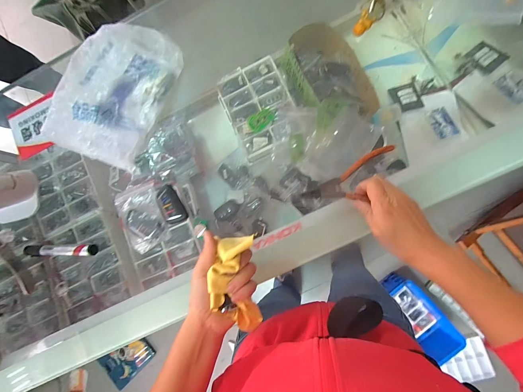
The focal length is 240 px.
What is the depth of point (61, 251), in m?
0.40
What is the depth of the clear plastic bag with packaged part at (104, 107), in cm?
39.3
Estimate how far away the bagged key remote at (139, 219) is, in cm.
39.3
